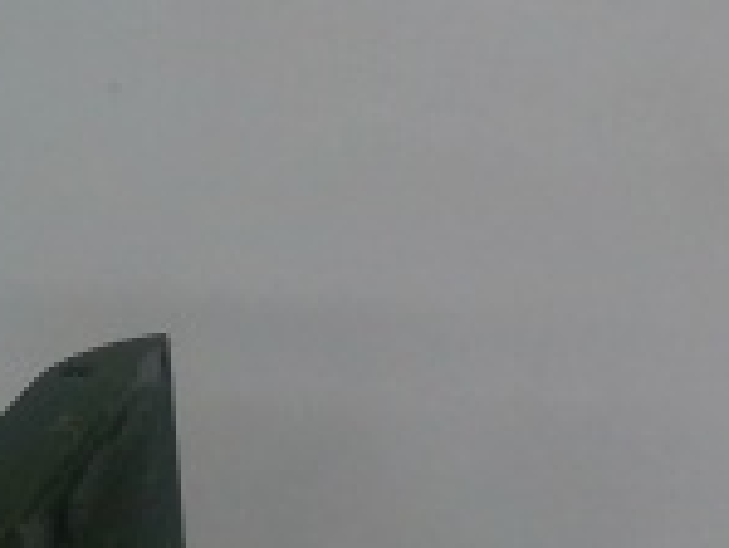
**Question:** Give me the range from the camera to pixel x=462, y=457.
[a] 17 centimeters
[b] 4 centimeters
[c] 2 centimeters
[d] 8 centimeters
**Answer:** a

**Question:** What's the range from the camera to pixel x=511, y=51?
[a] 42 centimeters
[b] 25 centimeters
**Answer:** b

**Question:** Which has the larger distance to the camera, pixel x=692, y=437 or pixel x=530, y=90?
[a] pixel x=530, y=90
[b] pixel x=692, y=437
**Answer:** a

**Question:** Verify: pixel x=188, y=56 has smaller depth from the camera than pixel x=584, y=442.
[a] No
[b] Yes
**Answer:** a

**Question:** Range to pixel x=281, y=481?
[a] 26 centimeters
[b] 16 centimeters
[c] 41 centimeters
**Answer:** b

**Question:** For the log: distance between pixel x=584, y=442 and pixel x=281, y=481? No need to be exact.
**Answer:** 5 centimeters

